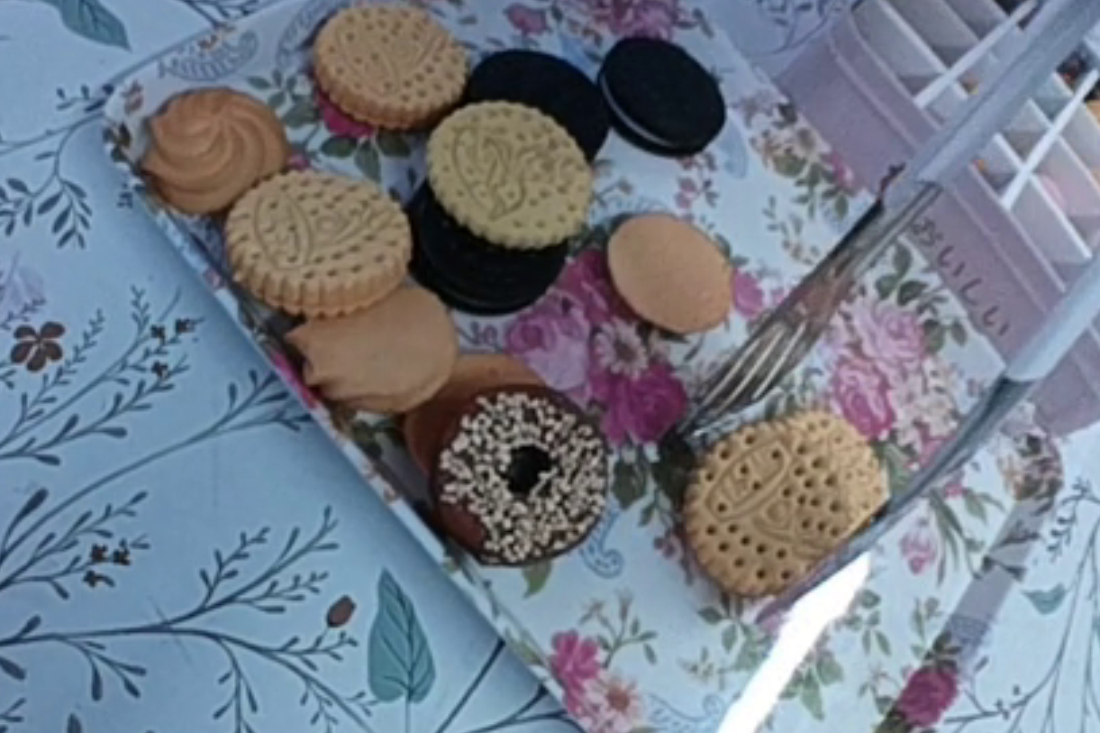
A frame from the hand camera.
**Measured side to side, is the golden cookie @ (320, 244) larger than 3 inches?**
no

